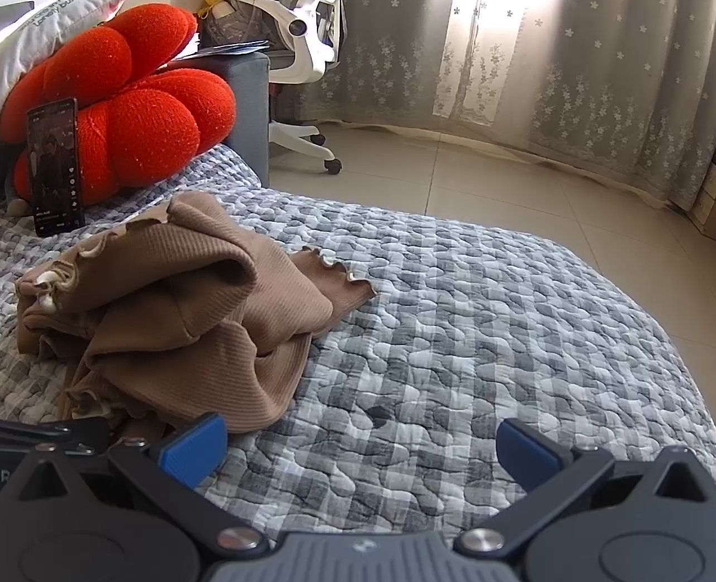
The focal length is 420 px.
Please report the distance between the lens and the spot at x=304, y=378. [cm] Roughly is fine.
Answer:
approximately 27 cm
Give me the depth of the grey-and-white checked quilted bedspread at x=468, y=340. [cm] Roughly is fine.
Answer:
approximately 31 cm
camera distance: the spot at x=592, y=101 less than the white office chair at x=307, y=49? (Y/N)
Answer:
N
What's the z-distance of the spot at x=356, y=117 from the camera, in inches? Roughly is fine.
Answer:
approximately 77 in
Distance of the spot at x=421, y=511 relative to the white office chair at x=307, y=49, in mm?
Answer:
approximately 1250 mm
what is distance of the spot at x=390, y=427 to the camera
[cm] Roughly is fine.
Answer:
approximately 24 cm
